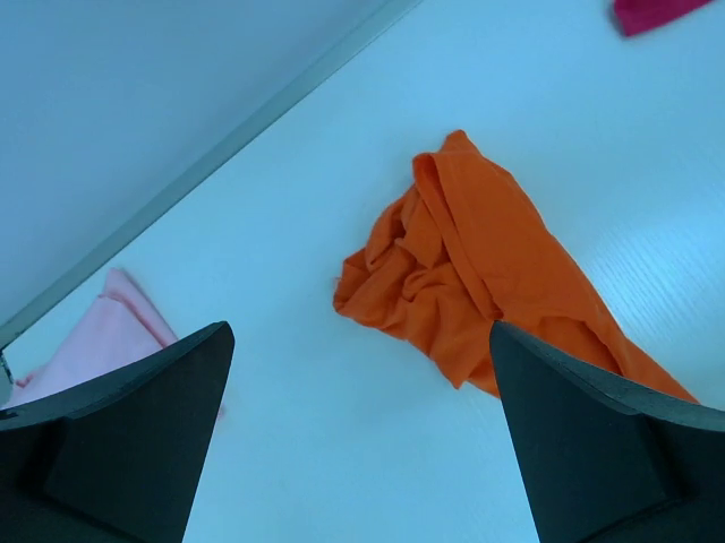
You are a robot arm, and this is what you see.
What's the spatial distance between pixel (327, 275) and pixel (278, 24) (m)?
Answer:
about 0.216 m
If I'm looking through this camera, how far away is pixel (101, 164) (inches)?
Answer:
about 15.2 in
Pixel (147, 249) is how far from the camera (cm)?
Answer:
about 48.4 cm
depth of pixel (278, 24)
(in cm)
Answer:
about 35.6 cm
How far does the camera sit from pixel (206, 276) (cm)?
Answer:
about 46.0 cm
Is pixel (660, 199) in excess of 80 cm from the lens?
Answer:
no
